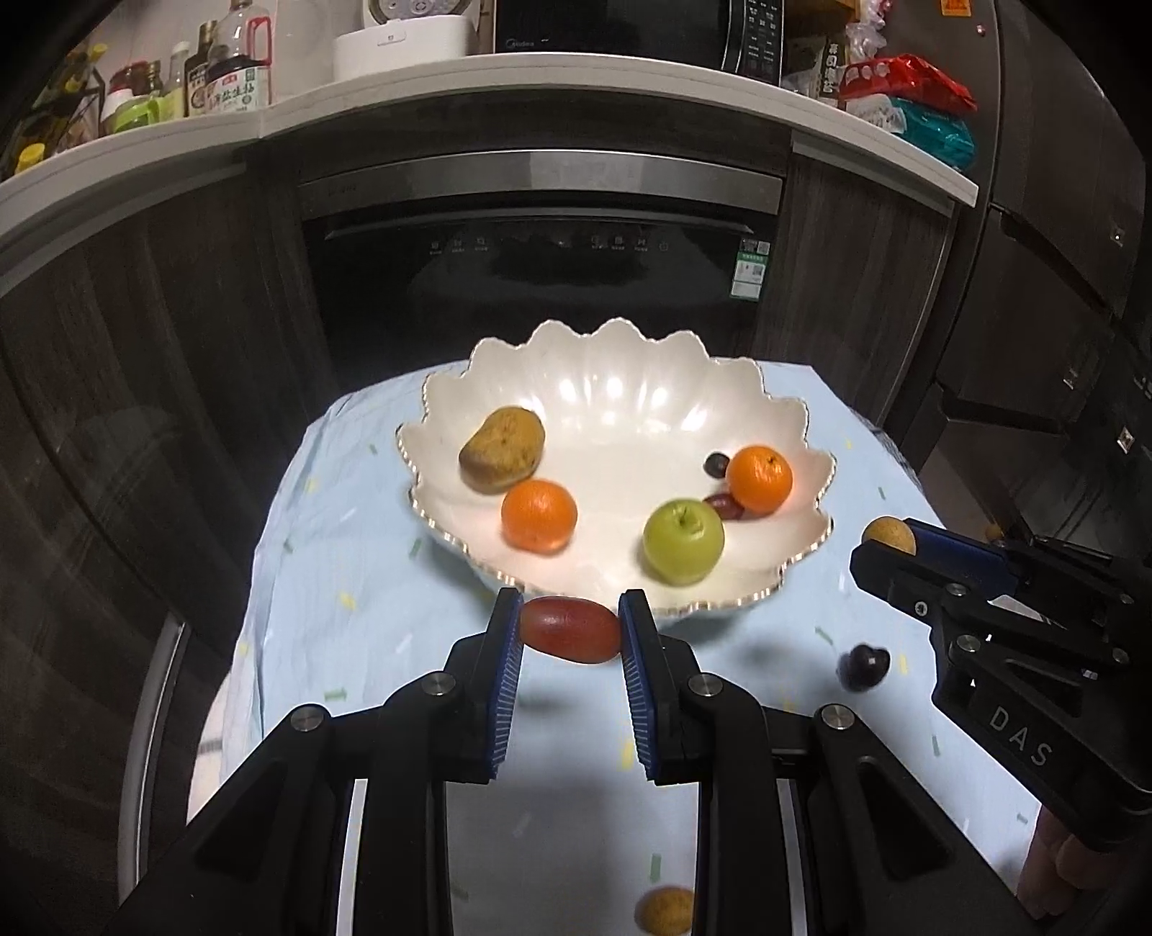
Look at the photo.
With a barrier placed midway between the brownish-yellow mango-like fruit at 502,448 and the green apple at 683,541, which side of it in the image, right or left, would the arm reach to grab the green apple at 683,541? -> right
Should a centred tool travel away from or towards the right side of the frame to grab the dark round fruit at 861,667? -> towards
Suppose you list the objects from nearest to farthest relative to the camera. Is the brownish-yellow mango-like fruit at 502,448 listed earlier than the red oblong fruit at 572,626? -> no
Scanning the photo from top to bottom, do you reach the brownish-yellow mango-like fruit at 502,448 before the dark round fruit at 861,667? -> yes
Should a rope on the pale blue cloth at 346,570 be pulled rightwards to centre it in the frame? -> yes
